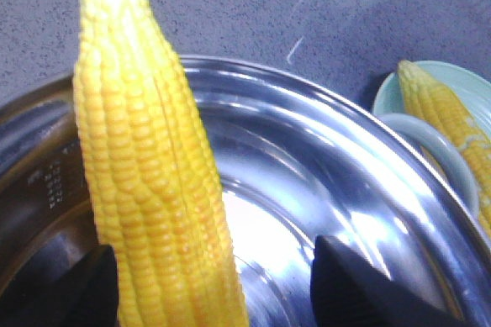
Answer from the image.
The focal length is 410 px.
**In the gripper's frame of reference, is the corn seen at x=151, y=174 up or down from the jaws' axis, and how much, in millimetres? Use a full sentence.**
The TCP, moving up or down in the gripper's own frame to center on the corn seen at x=151, y=174, needs to go 22 mm up.

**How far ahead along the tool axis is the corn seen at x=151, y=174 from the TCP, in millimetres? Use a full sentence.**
Along the tool axis, the corn seen at x=151, y=174 sits beyond the tool tip by 16 mm.

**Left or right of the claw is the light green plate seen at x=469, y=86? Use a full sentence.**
In the photo, the light green plate seen at x=469, y=86 is found to the right of the gripper.

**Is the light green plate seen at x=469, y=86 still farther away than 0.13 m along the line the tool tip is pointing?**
Yes.

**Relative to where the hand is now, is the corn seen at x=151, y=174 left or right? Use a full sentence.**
The corn seen at x=151, y=174 lies to the gripper's left.

